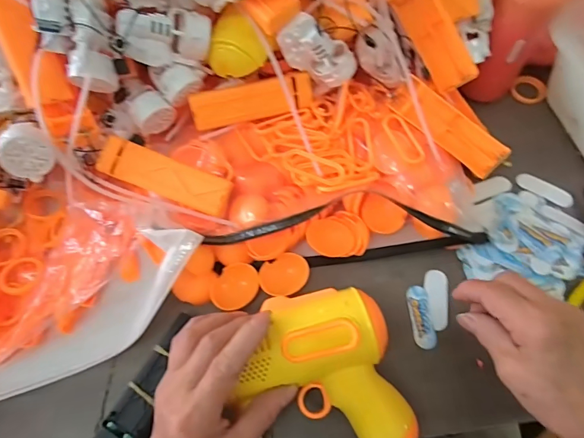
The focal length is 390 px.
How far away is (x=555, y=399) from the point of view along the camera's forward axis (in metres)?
0.224

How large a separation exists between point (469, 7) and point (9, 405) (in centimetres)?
51.3

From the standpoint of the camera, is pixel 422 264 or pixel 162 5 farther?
pixel 422 264

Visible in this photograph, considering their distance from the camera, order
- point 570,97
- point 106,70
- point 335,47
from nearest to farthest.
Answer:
1. point 106,70
2. point 335,47
3. point 570,97

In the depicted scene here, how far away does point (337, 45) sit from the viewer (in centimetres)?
33.7

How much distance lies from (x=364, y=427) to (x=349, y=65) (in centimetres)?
29.3

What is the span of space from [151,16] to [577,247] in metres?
0.409

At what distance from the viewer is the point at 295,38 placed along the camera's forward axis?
31.7 cm

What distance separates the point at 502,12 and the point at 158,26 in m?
0.292

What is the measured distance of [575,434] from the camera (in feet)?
0.726

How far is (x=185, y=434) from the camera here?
227 millimetres

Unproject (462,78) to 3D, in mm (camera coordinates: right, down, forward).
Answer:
(149, -123, 341)

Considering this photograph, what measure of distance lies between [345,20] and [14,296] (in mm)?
364

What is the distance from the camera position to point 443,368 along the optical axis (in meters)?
0.319

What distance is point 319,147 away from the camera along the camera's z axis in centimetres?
35.7

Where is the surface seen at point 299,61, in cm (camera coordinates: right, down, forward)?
(0.6, -13.8, 33.9)

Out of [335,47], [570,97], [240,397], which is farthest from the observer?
[570,97]

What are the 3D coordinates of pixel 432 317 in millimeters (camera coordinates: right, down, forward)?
(120, 84, 332)

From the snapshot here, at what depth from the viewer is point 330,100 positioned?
384 mm

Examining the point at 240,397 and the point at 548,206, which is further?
the point at 548,206

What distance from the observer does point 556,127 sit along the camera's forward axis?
0.402 m

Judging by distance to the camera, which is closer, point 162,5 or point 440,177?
point 162,5

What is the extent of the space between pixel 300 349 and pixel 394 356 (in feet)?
0.327
